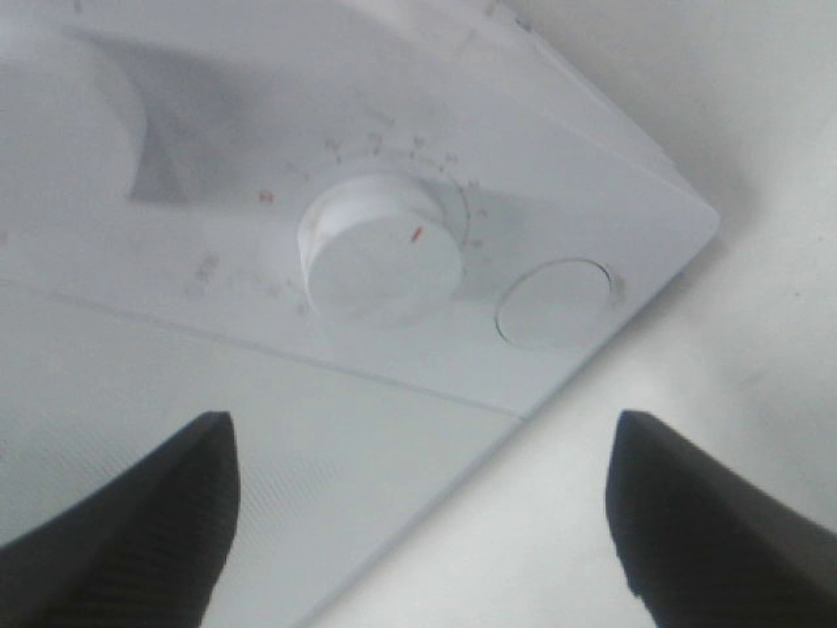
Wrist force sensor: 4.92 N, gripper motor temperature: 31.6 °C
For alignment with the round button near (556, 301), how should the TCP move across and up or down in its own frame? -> Right by 4 centimeters, then up by 0 centimeters.
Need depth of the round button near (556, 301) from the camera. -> 19 centimeters.
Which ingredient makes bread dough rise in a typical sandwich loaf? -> Yeast
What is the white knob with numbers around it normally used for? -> It is turned to choose a setting on the appliance.
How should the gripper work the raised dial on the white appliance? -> Grip it gently by its sides and rotate it slowly without pulling it off.
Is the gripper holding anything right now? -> No, it is empty.
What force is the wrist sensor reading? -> 4.92 N
